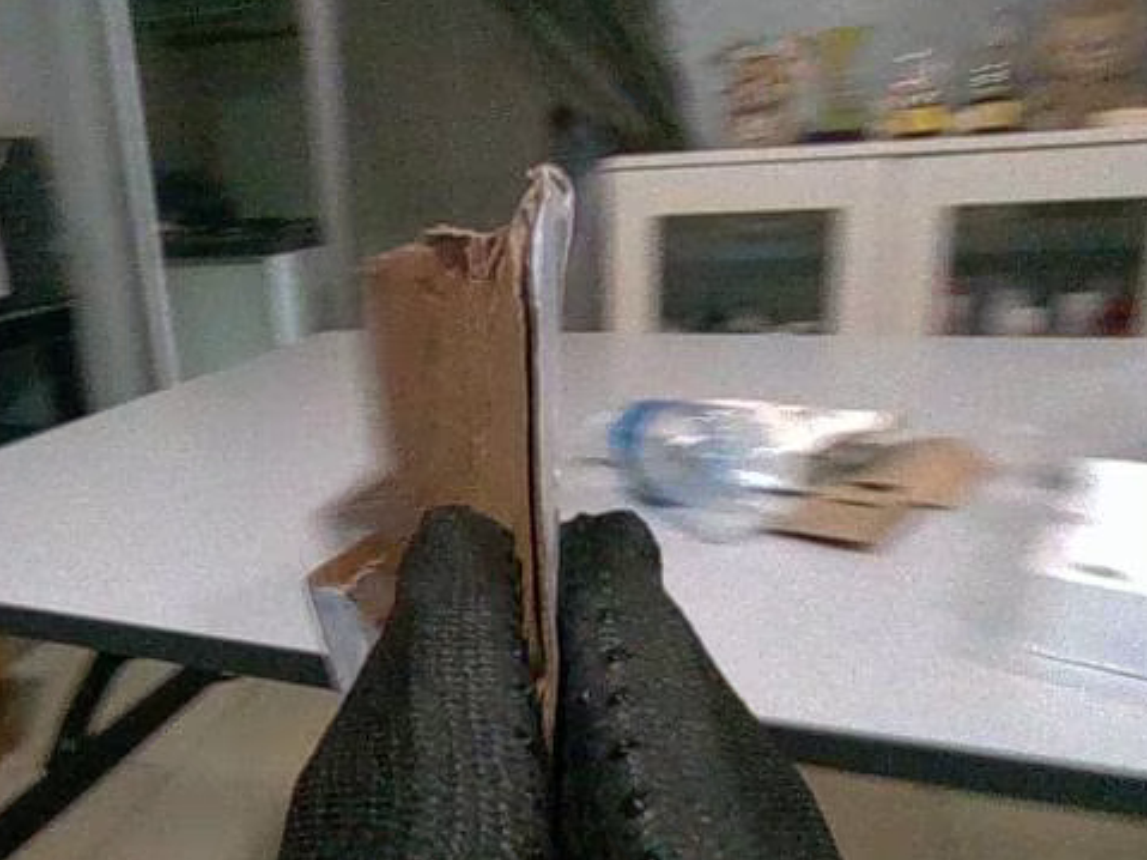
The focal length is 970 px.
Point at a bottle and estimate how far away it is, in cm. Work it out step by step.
Location: (688, 456)
Edge pixels: (615, 461), (758, 477)
Apparent span = √((758 - 615)² + (477 - 461)²) = 144 px
Real span ≈ 6.9 cm
Depth = focal length · real span / apparent span = 970 · 6.9 / 144 = 46.5 cm
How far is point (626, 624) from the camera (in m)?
0.075
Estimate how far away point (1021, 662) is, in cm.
32.7
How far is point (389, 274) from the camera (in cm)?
13.6
